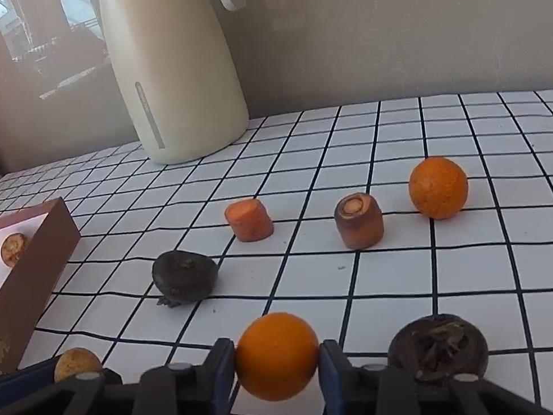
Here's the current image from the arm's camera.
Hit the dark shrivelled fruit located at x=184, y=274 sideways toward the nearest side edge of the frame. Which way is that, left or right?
left
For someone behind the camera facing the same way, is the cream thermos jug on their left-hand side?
yes
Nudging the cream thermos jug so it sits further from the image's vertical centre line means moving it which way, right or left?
left
